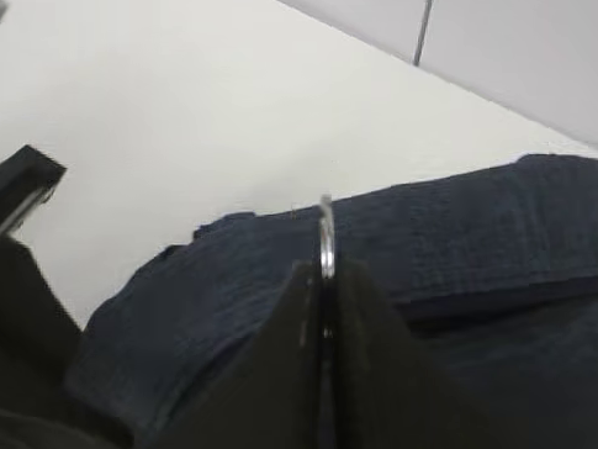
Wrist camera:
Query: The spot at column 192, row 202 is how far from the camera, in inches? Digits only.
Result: 18.0
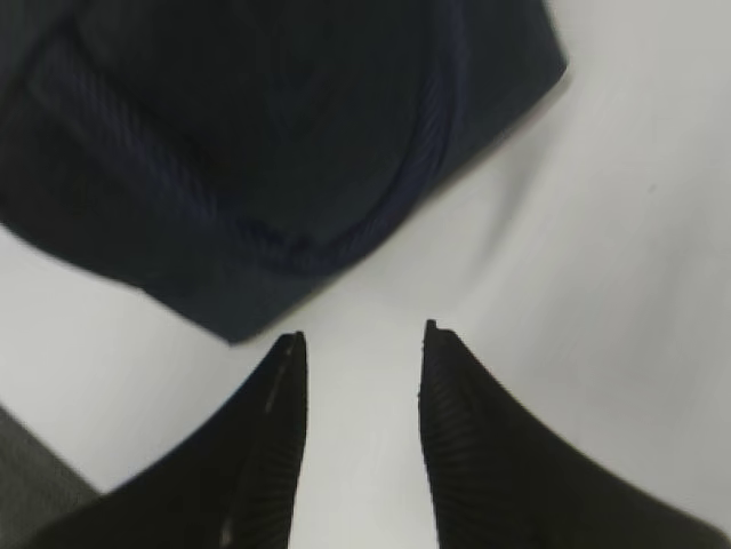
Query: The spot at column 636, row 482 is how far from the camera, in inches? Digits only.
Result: 9.6
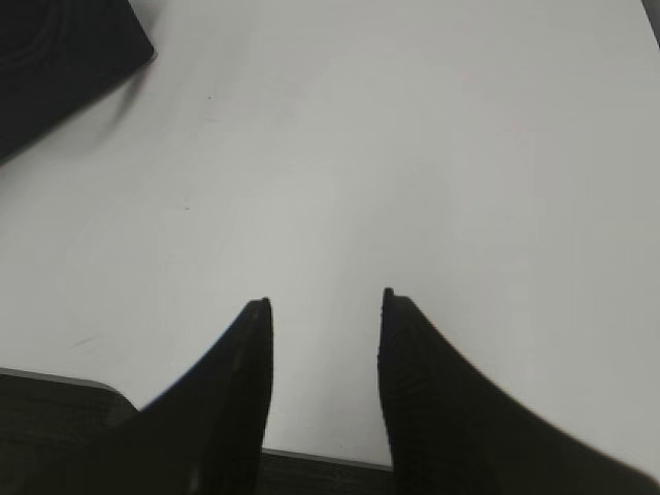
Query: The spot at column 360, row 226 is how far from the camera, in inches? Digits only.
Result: 15.6
